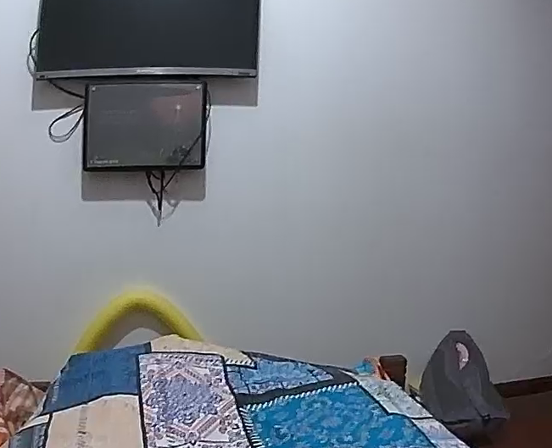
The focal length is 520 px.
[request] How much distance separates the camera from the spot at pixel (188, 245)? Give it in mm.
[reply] 1781 millimetres.
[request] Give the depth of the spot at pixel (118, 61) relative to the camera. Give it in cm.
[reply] 159.8 centimetres.
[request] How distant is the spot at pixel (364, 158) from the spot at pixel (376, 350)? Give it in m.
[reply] 0.748 metres.
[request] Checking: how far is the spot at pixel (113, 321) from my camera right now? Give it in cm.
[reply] 171.4 centimetres.
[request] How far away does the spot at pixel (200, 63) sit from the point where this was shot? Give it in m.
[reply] 1.663 metres.
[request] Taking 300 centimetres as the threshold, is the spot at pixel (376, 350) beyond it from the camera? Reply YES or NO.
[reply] NO.
